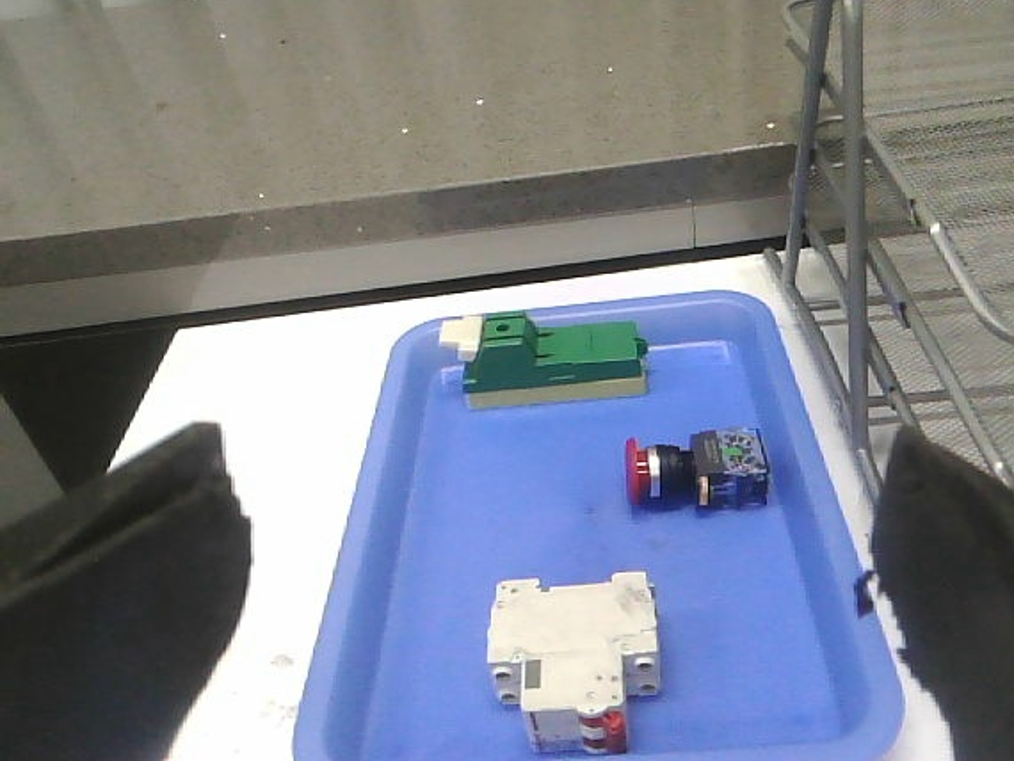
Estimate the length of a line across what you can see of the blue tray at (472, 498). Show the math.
True span ~ 25.6 cm
Opposite edges: (347, 526), (845, 526)
Span in pixels = 845 - 347 = 498 px
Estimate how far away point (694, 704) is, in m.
0.39
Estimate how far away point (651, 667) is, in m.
0.38
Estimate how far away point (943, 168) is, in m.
0.46
